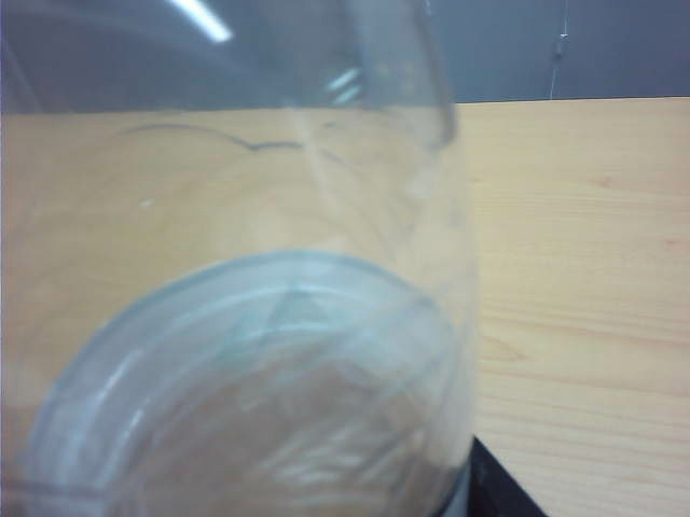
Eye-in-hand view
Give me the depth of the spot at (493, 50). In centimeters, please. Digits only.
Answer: 153.9
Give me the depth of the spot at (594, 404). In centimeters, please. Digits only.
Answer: 21.0
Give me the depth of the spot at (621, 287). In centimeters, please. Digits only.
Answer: 26.9
